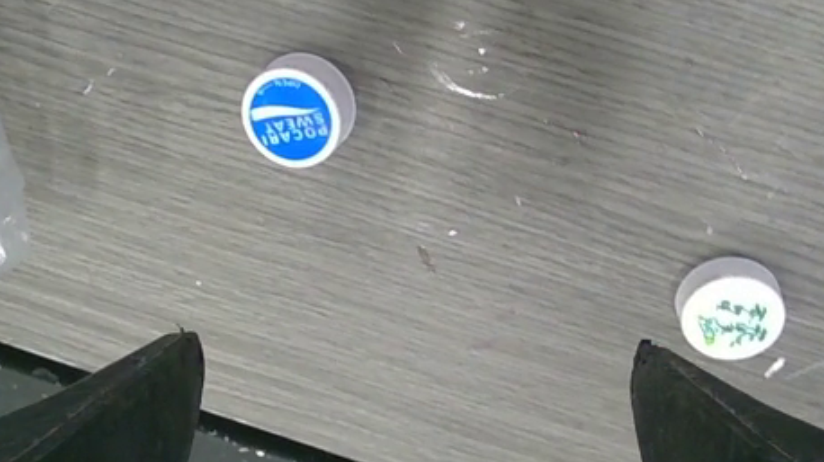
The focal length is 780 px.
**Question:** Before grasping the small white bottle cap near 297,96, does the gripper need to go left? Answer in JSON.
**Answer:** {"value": true}

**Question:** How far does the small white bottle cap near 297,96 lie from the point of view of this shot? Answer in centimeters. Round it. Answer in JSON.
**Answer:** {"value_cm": 22}

